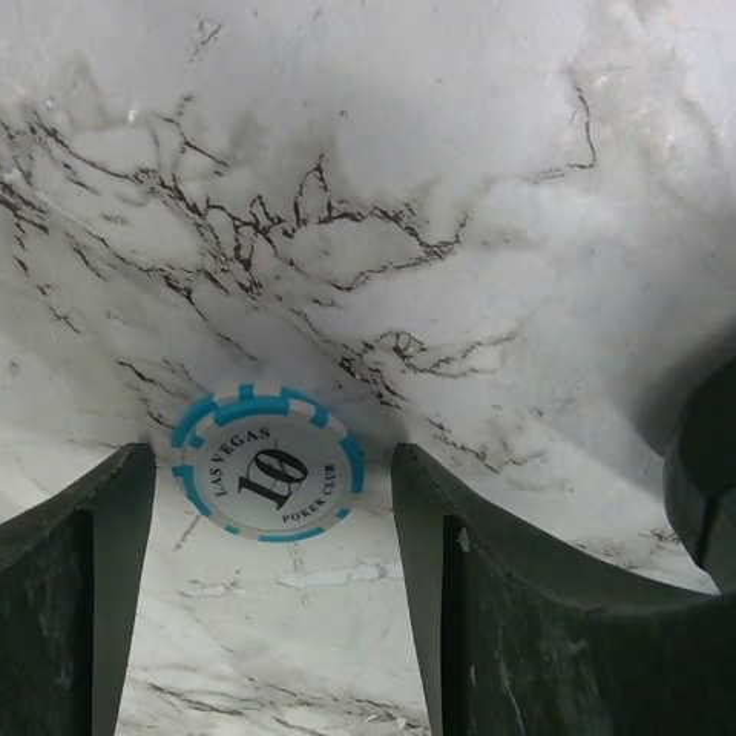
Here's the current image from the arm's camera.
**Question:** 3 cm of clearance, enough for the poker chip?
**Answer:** nope

